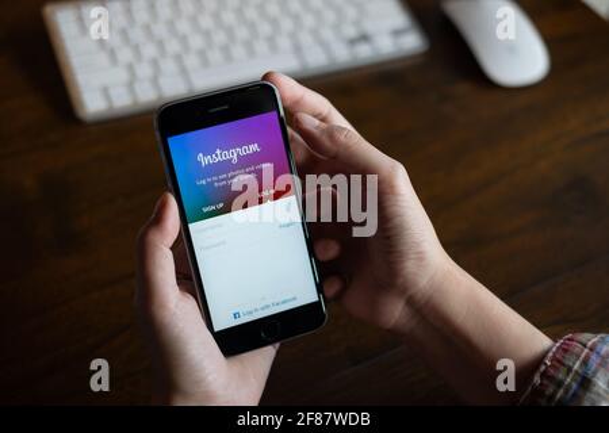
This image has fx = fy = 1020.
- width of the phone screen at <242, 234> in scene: 5.9 cm.
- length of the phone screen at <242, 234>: 10.2 cm.
